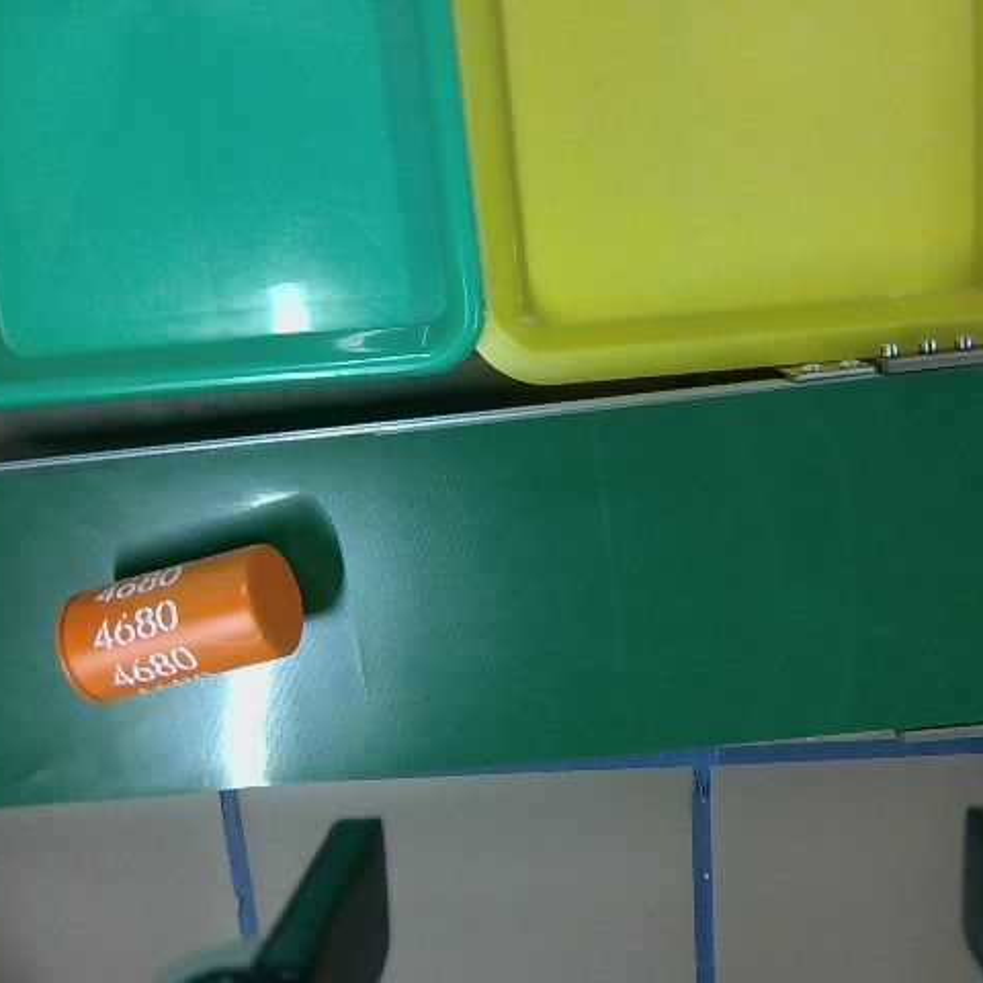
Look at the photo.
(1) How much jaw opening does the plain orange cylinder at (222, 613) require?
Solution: 4.5 cm
